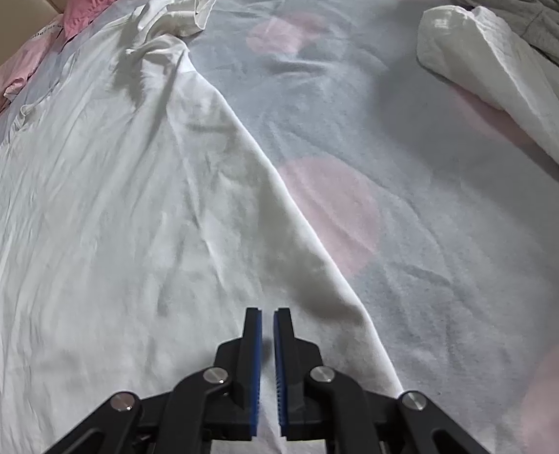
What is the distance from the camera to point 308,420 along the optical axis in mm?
62

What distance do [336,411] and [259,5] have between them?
351 millimetres

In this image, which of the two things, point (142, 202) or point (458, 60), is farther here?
point (142, 202)

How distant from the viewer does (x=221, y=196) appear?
0.167 meters

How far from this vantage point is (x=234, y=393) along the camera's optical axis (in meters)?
0.070

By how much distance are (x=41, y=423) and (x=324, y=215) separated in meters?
0.284

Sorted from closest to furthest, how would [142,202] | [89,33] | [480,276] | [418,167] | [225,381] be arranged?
[225,381] → [480,276] → [418,167] → [142,202] → [89,33]

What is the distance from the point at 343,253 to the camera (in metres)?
0.140

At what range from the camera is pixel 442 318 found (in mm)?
115

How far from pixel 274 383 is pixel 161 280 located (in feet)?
0.283

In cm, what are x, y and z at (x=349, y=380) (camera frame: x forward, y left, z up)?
(7.2, -1.9, -4.1)

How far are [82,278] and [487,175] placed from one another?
0.273 metres

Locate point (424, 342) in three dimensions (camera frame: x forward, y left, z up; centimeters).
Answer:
(11.4, -6.4, -5.0)

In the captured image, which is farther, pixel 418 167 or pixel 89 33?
pixel 89 33

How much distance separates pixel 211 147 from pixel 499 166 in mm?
173

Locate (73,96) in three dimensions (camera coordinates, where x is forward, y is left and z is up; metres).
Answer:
(0.320, 0.287, 0.189)

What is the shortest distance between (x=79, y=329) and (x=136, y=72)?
0.255 meters

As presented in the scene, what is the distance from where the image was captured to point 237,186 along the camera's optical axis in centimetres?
16.6

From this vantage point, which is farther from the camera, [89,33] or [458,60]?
[89,33]

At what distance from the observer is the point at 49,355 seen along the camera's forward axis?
17.2 cm

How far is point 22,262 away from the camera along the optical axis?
22.9 centimetres

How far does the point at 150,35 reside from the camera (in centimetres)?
26.2

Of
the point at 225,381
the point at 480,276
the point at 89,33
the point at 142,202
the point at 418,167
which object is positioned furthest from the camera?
the point at 89,33
